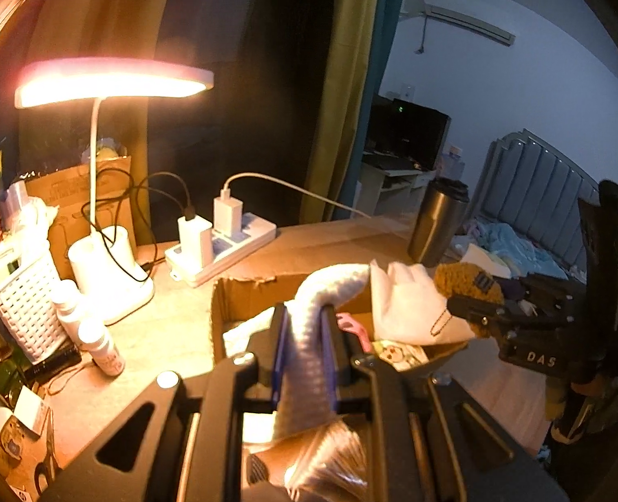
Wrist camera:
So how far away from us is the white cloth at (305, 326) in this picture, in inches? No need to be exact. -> About 4 inches from the camera.
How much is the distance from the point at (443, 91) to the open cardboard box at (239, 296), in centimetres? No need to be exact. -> Estimated: 216 centimetres.
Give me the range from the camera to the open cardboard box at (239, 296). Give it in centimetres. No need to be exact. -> 26 centimetres from the camera.
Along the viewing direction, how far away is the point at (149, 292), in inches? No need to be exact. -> Estimated at 11 inches.
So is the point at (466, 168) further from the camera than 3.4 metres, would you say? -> No
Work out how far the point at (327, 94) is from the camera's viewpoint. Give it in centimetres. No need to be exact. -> 76 centimetres, roughly.
